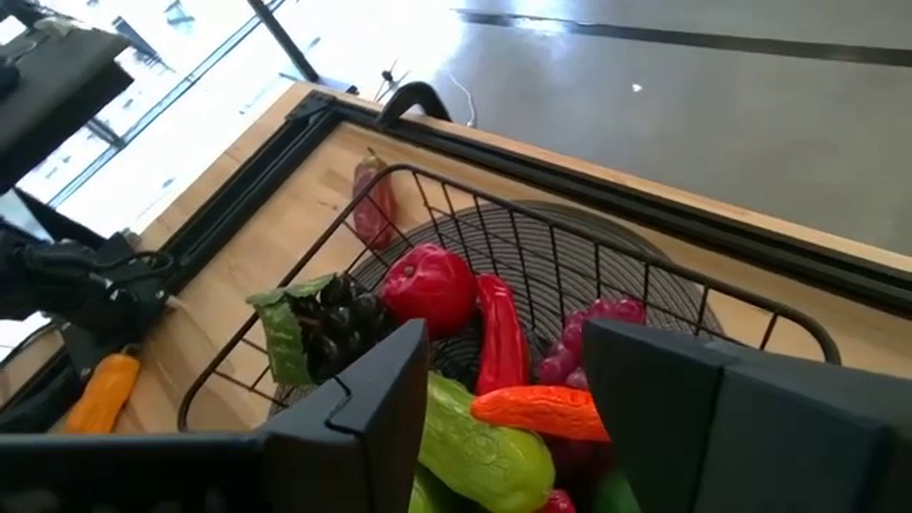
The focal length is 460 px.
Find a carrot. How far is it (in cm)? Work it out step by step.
Pixel: (99, 395)
Endpoints: (86, 385), (123, 407)
Size in pixels = sqrt((123 - 86)^2 + (407 - 385)^2) = 43 px
Physical size: about 4.3 cm
Depth = focal length * physical size / size in pixels = 460 * 4.3 / 43 = 46.0 cm
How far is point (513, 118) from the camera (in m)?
1.782
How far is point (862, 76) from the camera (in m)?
1.339
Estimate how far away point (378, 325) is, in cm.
30.4
